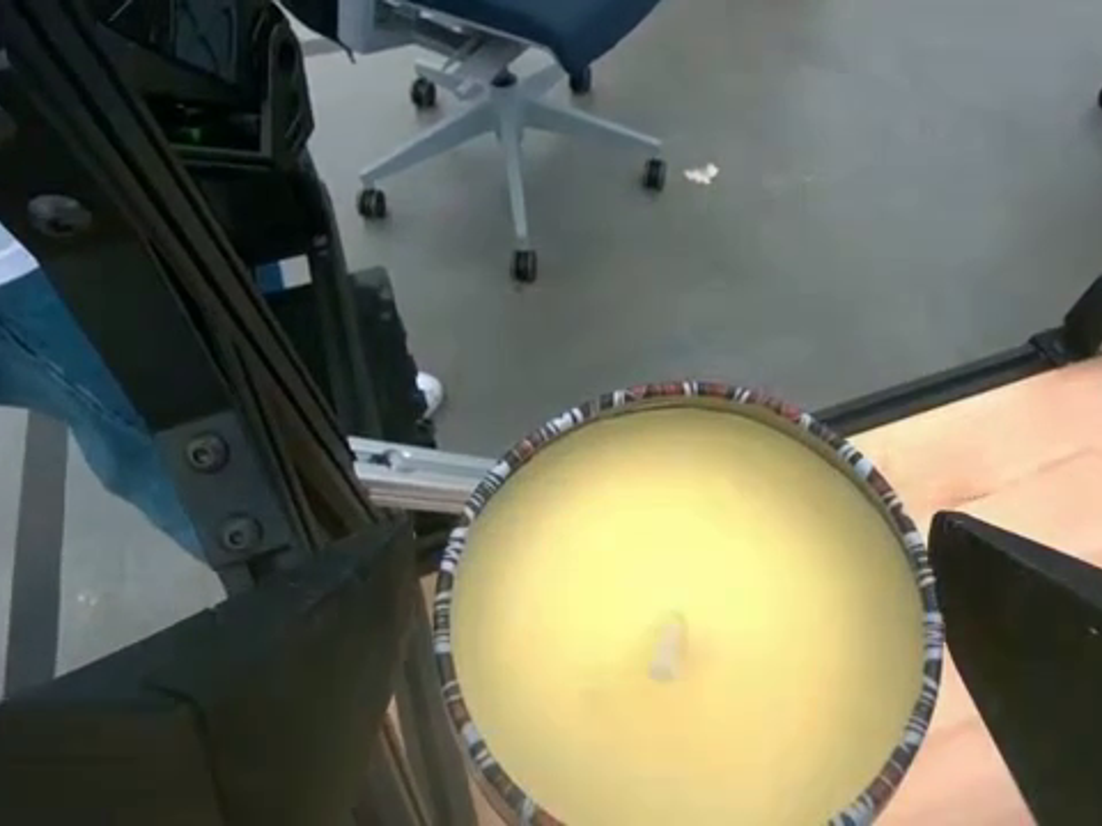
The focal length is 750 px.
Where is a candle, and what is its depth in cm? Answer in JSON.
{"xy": [671, 602], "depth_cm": 9.3}
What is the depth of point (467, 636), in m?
0.09
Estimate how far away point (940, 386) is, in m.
0.43
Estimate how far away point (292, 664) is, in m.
0.07
